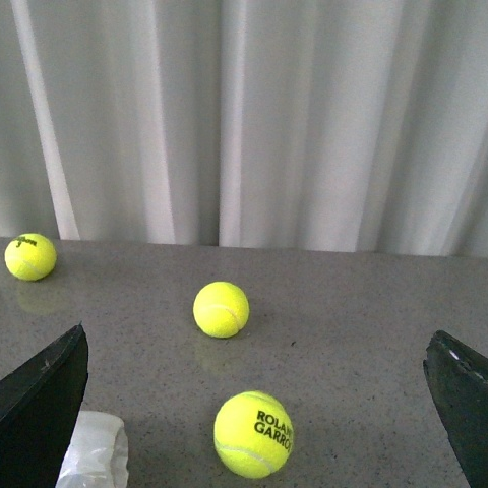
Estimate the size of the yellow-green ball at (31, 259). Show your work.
Physical span ≈ 6.5 cm
Opposite edges: (31, 234), (31, 280)
Span in the image = 280 - 234 = 46 px
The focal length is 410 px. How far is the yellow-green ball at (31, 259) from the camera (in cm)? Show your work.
Depth = focal length × physical span / span in the image = 410 × 6.5 / 46 = 57.9 cm
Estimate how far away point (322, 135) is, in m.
0.600
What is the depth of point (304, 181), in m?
0.649
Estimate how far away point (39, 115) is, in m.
0.580
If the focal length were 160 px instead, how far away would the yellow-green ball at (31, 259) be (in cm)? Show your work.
Depth = focal length × physical span / span in the image = 160 × 6.5 / 46 = 22.6 cm
